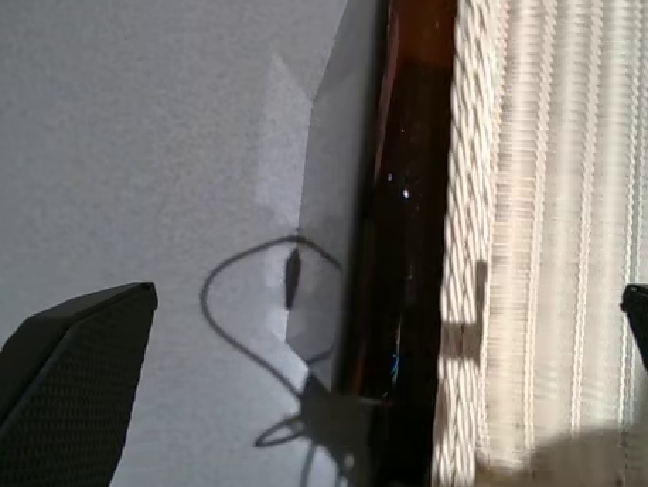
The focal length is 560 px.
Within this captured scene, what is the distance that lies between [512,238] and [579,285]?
0.040 meters

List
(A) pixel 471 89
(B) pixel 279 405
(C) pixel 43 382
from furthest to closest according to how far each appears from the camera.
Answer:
(B) pixel 279 405
(A) pixel 471 89
(C) pixel 43 382

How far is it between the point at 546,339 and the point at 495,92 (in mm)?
121

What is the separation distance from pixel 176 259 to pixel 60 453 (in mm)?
546

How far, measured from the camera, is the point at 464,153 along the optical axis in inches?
8.55

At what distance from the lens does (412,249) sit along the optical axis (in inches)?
10.40

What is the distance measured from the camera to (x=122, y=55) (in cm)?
62.9

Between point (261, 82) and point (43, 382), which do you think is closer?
point (43, 382)

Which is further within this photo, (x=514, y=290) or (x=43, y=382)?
(x=514, y=290)

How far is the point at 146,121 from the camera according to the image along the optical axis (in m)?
0.621

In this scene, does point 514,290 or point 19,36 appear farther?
point 19,36

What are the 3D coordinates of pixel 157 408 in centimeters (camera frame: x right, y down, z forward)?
(-18.1, 18.0, 60.3)

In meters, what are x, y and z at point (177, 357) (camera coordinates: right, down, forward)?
(-0.160, 0.125, 0.605)

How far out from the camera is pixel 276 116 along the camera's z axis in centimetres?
61.4

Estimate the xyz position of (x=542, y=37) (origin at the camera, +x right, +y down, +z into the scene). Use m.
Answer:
(0.104, -0.098, 0.262)

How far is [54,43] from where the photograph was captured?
635mm

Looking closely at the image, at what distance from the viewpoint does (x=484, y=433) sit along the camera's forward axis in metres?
0.252

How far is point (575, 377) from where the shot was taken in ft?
0.863

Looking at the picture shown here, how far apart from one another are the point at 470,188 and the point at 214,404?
18.54 inches

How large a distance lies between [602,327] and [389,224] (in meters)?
0.115

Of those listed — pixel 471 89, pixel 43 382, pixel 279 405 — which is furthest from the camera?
pixel 279 405

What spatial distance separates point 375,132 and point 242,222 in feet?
1.128

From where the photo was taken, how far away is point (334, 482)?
0.594 m
